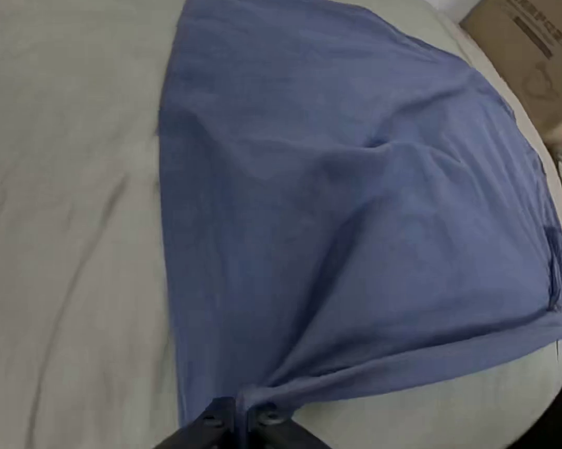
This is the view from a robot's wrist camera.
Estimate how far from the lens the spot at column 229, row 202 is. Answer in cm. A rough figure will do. 15 centimeters
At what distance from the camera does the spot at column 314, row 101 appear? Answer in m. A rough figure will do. 0.20 meters
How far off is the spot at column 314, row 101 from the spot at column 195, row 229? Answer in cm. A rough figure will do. 13 centimeters
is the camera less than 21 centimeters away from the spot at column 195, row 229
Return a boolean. true
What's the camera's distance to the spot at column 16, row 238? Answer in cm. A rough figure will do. 10 centimeters
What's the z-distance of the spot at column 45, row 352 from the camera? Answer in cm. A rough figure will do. 9 centimeters
